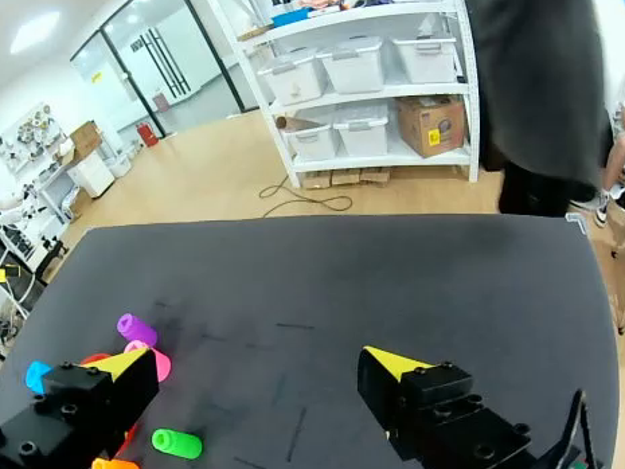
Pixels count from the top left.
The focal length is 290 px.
i need the depth for the spot at (354, 28)
=> 135 cm.
For this image, determine the depth of the spot at (39, 175).
=> 238 cm.
Compute the norm of the vector from the spot at (270, 468) to the spot at (354, 28).
=> 187 cm.
Between the spot at (407, 81) and the spot at (270, 468), which is nearer the lens?
=> The spot at (270, 468).
Which object, the spot at (116, 94) or the spot at (92, 307), has more distance to the camera?
=> The spot at (116, 94).
